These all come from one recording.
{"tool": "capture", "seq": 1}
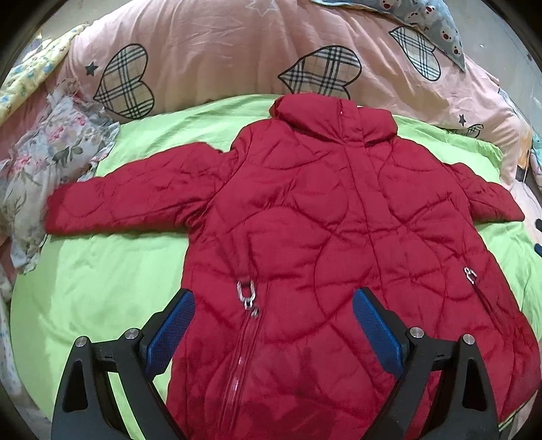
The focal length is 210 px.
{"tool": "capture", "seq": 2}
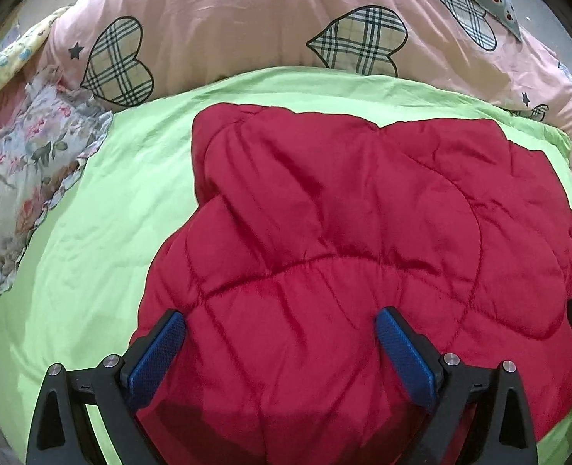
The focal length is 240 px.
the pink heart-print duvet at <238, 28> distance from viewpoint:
0.309 m
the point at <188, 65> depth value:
0.373 m
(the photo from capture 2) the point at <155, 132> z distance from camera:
0.337 m
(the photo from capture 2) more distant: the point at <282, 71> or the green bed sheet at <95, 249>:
the point at <282, 71>
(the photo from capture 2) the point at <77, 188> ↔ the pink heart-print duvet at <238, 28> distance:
0.415 m
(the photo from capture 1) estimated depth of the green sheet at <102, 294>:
0.217 m
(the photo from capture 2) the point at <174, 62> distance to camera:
0.364 m
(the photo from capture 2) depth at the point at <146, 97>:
0.407 m
